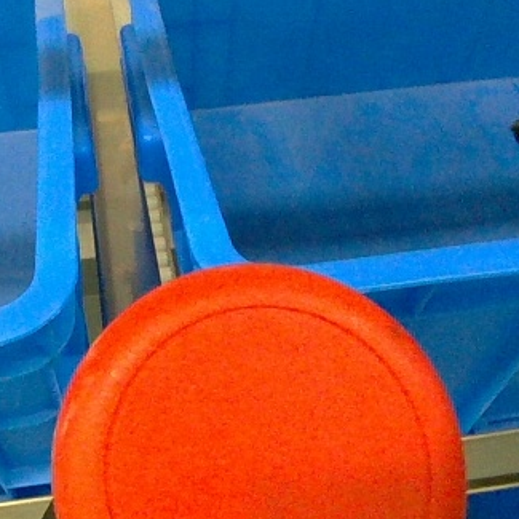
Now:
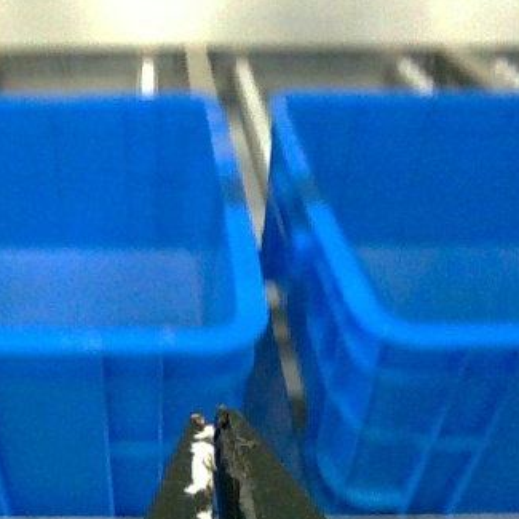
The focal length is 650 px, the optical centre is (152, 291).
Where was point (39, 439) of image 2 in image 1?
out of view
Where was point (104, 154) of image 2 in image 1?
out of view
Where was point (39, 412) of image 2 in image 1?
out of view
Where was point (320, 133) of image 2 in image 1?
out of view
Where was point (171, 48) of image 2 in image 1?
out of view
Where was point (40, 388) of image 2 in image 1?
out of view
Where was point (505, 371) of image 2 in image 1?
[401, 308]
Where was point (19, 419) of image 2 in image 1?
out of view
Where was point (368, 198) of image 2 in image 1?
[264, 41]
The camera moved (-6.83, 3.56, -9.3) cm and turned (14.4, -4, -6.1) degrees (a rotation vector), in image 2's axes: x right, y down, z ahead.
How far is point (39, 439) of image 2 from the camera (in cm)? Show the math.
Same point in image 1: out of view, so can't triangulate
Depth ≈ 34.2 cm
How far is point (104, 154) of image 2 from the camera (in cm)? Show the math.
Same point in image 1: out of view, so can't triangulate
Depth ≈ 56.9 cm
